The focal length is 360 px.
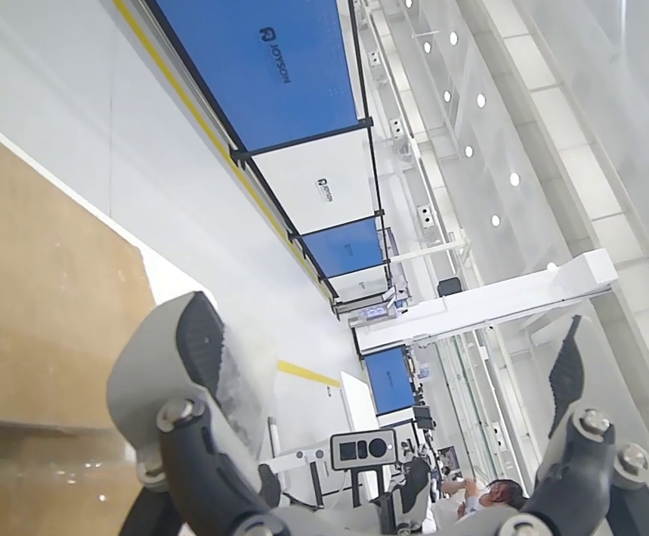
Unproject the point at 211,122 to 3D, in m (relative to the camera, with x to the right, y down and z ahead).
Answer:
(-0.795, -1.029, 2.825)

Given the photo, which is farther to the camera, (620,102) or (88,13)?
(620,102)

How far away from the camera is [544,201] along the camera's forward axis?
22.181ft

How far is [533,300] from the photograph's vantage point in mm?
6035

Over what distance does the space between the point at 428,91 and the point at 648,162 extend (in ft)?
17.21

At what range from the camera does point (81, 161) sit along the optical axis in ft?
4.63

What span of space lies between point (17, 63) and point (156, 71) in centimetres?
107.3

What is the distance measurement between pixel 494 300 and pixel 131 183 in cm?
611.4

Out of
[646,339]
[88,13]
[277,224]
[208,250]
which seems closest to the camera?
[88,13]

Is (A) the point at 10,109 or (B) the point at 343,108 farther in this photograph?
(B) the point at 343,108

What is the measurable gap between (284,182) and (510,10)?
7.08 m

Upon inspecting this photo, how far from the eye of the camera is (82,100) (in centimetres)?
150.4

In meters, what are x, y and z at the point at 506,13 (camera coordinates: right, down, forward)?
(3.637, -5.241, 7.040)

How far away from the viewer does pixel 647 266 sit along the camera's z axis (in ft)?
17.28

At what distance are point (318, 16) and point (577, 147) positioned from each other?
608.7cm

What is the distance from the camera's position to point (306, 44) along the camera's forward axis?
2336 millimetres

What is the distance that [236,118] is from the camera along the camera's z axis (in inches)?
109.43

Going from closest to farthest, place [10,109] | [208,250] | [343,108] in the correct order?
[10,109] < [208,250] < [343,108]

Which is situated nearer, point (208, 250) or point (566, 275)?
point (208, 250)

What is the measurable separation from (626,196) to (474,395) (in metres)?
5.00

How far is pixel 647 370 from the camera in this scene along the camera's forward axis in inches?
201.00

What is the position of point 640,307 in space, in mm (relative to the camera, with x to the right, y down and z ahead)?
(5282, 621, 5118)

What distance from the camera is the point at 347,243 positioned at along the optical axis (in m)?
4.58
